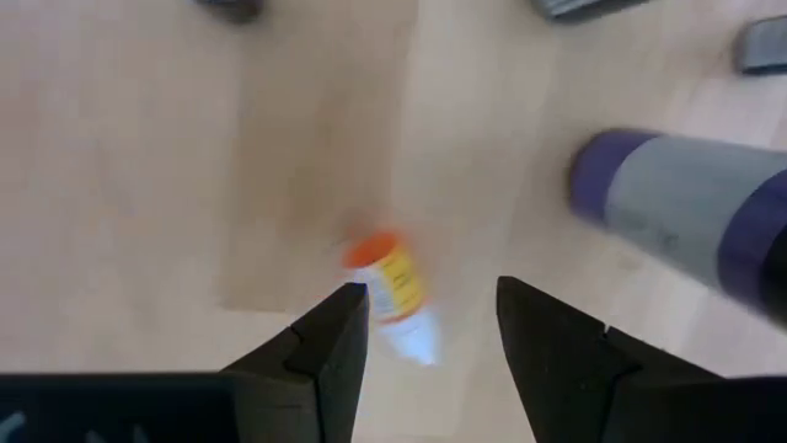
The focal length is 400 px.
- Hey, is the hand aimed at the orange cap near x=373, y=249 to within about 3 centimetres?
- yes
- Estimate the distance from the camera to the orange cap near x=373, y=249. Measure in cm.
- 12.0 centimetres
